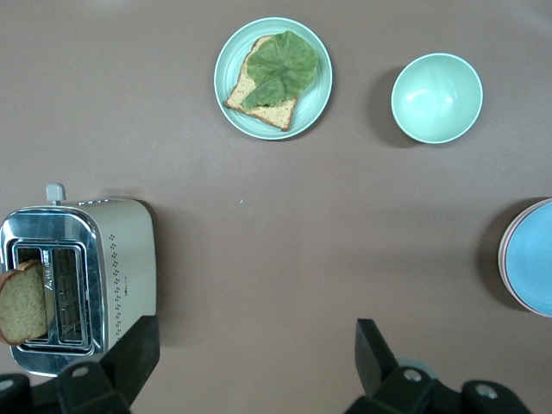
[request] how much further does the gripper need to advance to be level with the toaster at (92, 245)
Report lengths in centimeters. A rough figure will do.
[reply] about 29 centimeters
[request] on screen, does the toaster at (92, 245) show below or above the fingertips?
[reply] above
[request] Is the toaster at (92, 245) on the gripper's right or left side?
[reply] left
